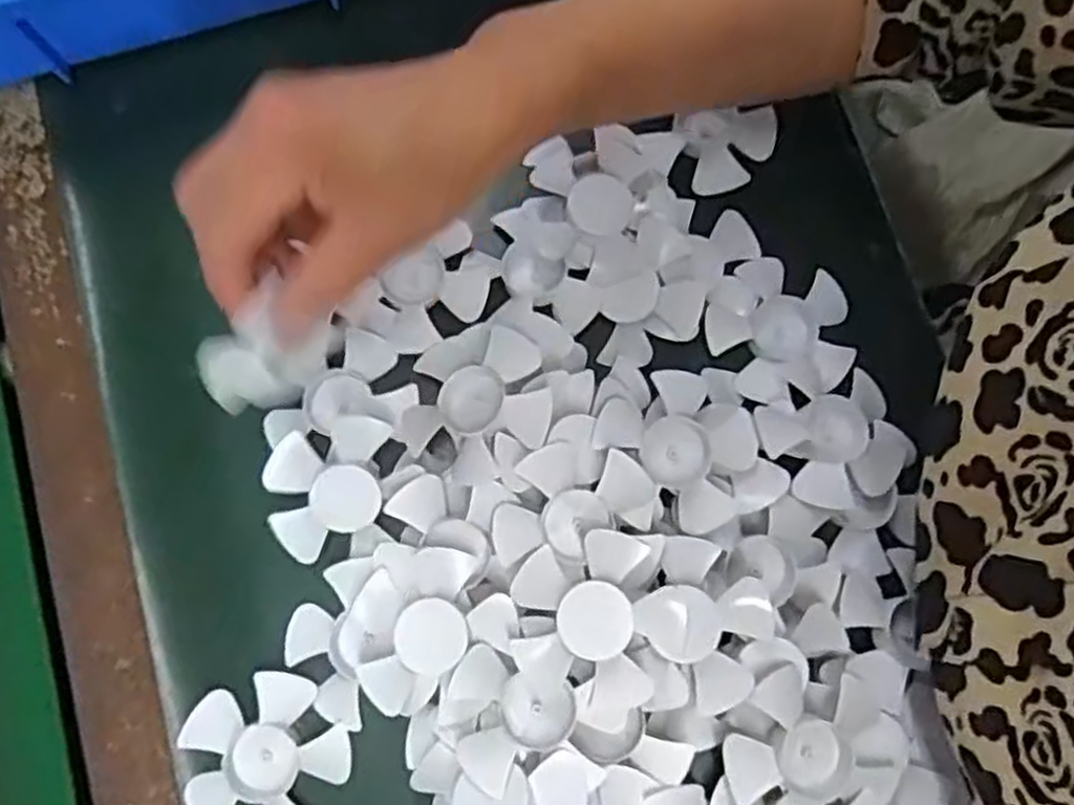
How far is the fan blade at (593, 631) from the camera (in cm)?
35.1
